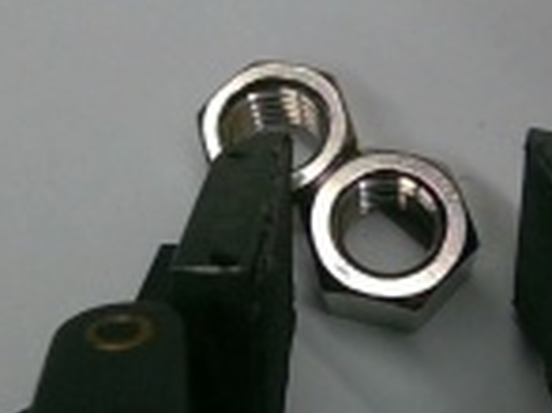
Prompt: Tell me how far it is between the spot at pixel (61, 309) and the spot at pixel (272, 148). (in centimeters)
Response: 4.3

Prompt: Tell me how far it is between the spot at pixel (369, 264) and the spot at pixel (223, 28). (in centimeters)
Response: 5.0

Prompt: Tell me how far it is between the spot at pixel (80, 91) and the spot at pixel (302, 264). (in centimeters)
Response: 5.2

Prompt: Depth to the spot at pixel (80, 91), please. (in centimeters)
Response: 13.1

Prompt: If I'm looking through this camera, how far away is the spot at pixel (223, 28) in centimeters?
Response: 13.1

Prompt: How far does the camera sit from the spot at pixel (369, 264) in centimeters?
Response: 10.2

